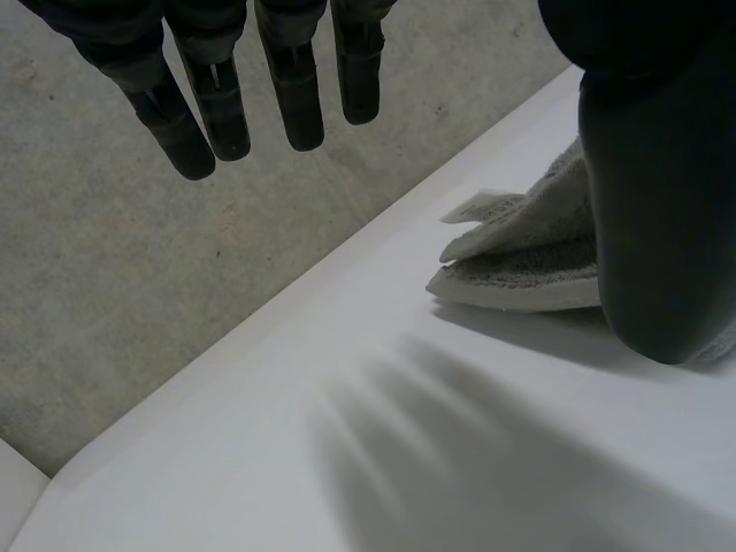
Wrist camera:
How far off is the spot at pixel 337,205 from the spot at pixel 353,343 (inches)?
14.3 in.
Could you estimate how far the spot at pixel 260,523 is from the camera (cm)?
25.4 cm.
